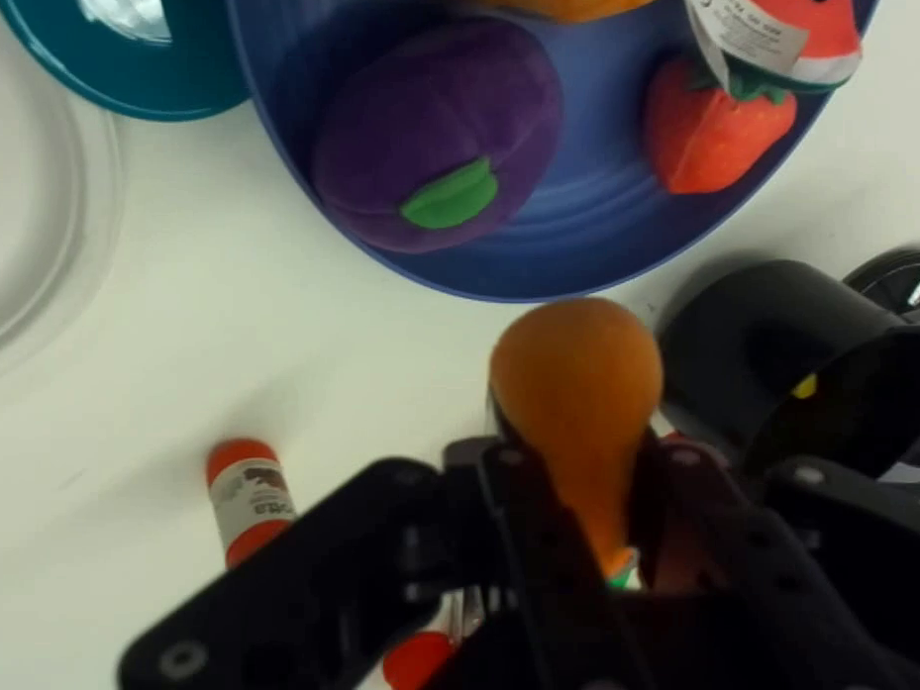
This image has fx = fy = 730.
Find which of the eggplant and the orange lies farther from the camera.
the eggplant
What is the true 3D distance from the blue plate seen at (543, 269) to the orange seen at (577, 363)?
17.7cm
Confirm or deny: the eggplant is wider than 6cm. Reply YES or NO.
YES
